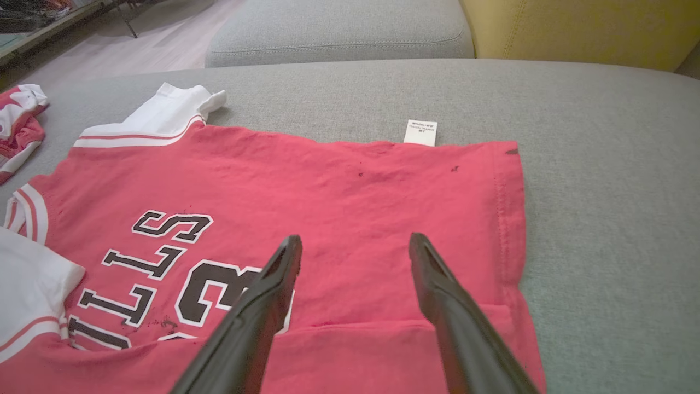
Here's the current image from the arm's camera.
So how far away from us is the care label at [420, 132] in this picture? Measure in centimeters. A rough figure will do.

24

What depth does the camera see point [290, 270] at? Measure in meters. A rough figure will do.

0.09

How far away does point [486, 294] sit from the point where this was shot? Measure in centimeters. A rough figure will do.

15

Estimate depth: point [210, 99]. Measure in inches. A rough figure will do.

11

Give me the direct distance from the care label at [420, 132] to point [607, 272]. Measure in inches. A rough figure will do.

6

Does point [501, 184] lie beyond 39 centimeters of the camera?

No

